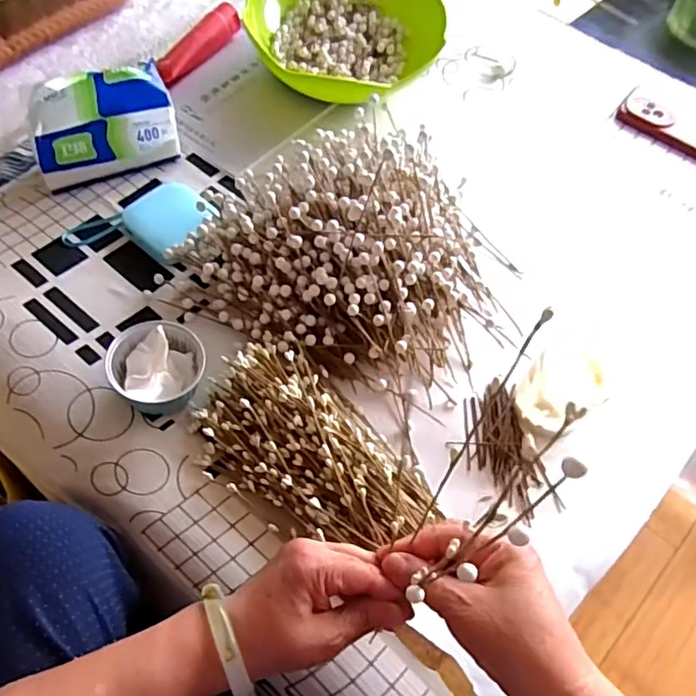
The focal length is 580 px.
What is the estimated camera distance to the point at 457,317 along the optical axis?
0.557 m

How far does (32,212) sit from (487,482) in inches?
20.66

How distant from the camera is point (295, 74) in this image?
0.724 metres

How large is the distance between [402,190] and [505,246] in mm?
155

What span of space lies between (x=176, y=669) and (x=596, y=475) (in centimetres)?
39.1

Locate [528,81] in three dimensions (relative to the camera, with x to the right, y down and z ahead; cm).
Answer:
(21.9, -33.0, 84.1)

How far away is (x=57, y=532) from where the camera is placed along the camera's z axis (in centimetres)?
36.0

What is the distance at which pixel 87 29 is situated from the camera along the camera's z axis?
0.739 m

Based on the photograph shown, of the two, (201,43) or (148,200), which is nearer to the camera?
(148,200)

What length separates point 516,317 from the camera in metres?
0.600

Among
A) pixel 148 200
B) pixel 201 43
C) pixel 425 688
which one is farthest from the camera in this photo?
pixel 201 43

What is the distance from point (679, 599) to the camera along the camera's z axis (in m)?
0.891

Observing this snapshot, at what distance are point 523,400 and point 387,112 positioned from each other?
379mm

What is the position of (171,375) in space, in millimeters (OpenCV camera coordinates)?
(-156, 26, 493)

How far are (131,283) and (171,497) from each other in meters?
0.225

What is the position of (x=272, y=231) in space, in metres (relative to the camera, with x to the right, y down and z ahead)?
(-0.072, -0.100, 0.533)

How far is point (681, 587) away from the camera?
90.4cm

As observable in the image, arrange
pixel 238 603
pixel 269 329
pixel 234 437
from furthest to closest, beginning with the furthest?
1. pixel 269 329
2. pixel 234 437
3. pixel 238 603

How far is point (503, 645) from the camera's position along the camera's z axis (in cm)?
29.2

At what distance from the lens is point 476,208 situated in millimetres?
679

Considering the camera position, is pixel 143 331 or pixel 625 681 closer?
pixel 143 331

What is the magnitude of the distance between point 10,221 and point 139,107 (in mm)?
177

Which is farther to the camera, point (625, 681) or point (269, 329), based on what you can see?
point (625, 681)
